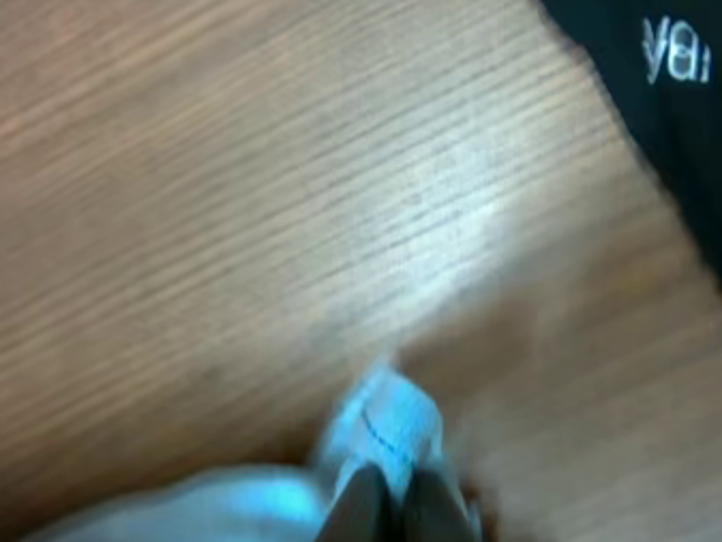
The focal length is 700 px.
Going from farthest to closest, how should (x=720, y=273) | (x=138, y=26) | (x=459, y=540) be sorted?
(x=138, y=26)
(x=720, y=273)
(x=459, y=540)

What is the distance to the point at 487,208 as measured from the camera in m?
0.19

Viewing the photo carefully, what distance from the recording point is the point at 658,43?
0.536 feet

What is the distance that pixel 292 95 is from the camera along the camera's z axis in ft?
0.67

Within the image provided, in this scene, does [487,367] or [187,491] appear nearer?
[487,367]

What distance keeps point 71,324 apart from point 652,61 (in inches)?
7.47

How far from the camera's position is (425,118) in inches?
7.70

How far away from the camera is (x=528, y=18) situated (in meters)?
0.19

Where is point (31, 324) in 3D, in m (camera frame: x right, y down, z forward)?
(-0.108, 0.017, 0.233)

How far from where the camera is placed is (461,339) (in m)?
0.20

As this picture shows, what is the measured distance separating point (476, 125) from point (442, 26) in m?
0.03

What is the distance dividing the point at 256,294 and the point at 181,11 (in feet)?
0.29

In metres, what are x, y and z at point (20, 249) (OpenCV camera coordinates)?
(-0.111, -0.007, 0.232)

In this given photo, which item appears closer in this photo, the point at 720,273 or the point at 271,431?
the point at 720,273

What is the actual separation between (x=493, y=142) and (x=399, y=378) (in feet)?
0.24

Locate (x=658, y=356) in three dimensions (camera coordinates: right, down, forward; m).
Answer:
(0.081, 0.023, 0.185)

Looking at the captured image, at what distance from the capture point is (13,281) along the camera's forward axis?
0.23 metres

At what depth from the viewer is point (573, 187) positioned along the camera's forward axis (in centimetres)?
18.7

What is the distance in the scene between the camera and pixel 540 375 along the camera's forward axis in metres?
0.19

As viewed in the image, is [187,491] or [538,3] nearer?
[538,3]

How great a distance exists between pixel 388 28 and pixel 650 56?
72mm

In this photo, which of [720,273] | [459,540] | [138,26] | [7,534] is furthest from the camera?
[7,534]
